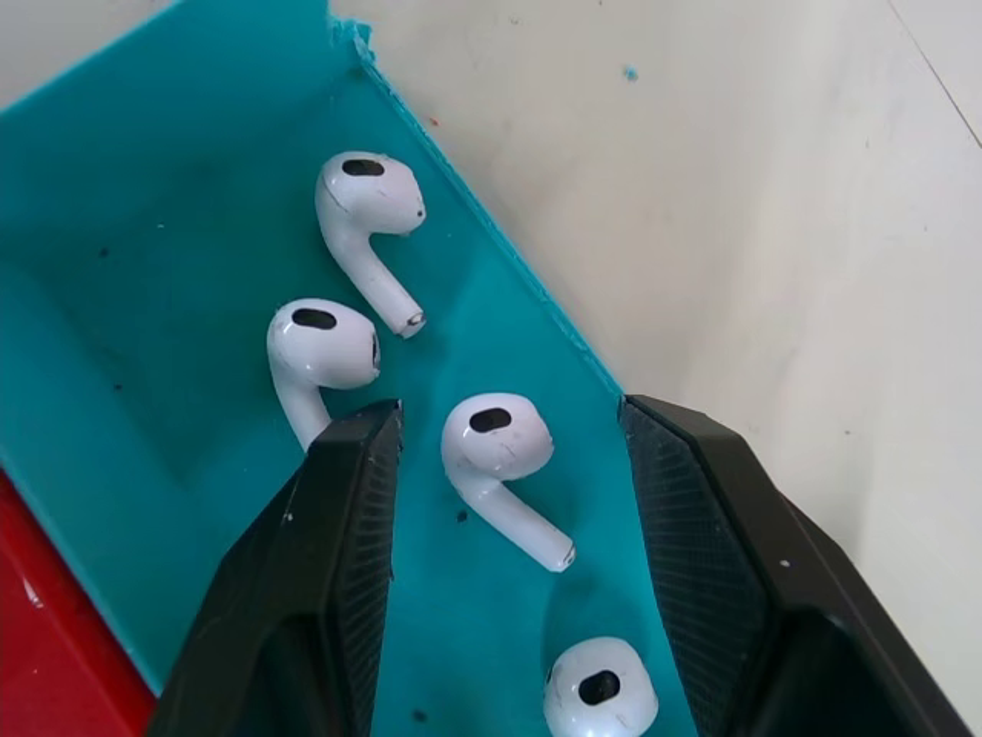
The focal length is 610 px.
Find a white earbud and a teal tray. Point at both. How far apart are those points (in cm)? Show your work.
White earbud: pixel (370, 192), depth ≈ 11.2 cm
Teal tray: pixel (178, 461), depth ≈ 11.1 cm
Difference in the image plane ≈ 6.1 cm
Depth difference = 11.2 − 11.1 = 0.1 cm
Distance = √(difference in the image plane² + depth difference²) = √(6.1² + 0.1²) = 6.1 cm
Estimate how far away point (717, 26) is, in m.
0.140
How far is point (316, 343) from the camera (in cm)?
10.3
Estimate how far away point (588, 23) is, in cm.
13.7
